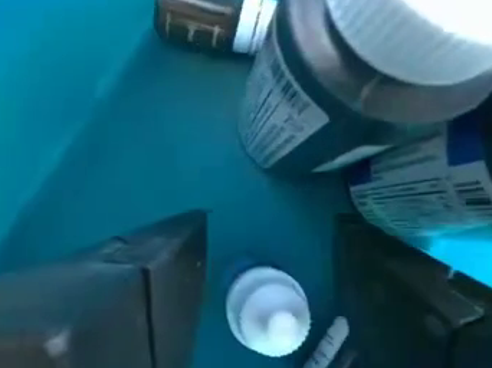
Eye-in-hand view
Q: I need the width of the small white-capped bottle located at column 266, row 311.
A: 0.7 inches
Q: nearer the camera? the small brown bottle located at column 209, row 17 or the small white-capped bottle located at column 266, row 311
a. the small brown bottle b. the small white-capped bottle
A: b
